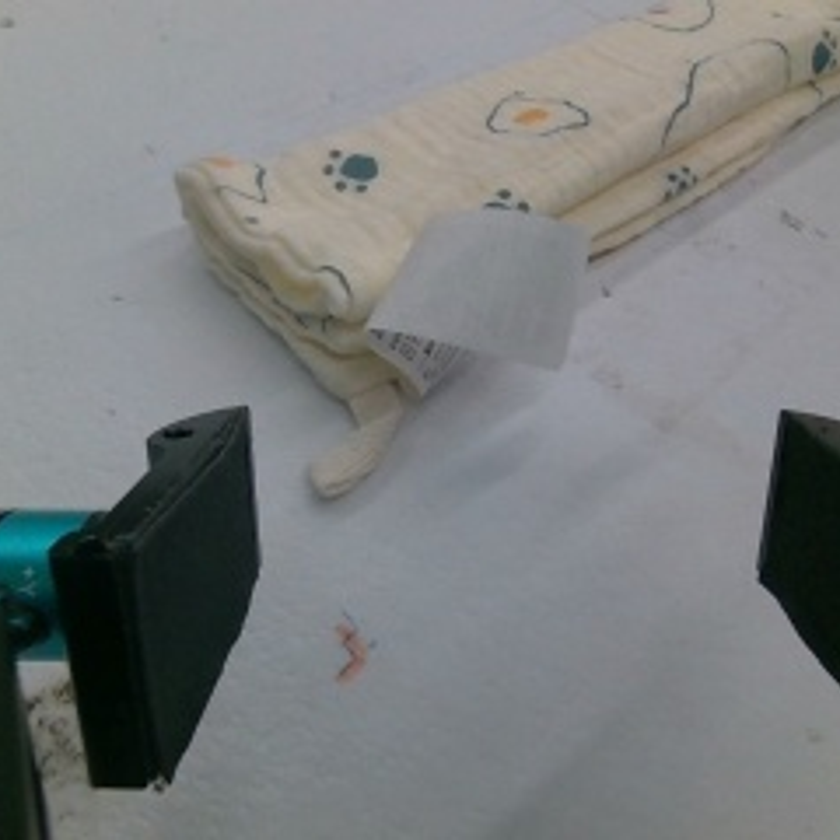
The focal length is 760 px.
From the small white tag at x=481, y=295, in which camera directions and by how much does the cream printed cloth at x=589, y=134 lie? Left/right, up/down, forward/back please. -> right: 3.3 cm, up: 5.4 cm, forward: 5.9 cm
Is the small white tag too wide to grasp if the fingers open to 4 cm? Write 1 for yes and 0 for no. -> 0
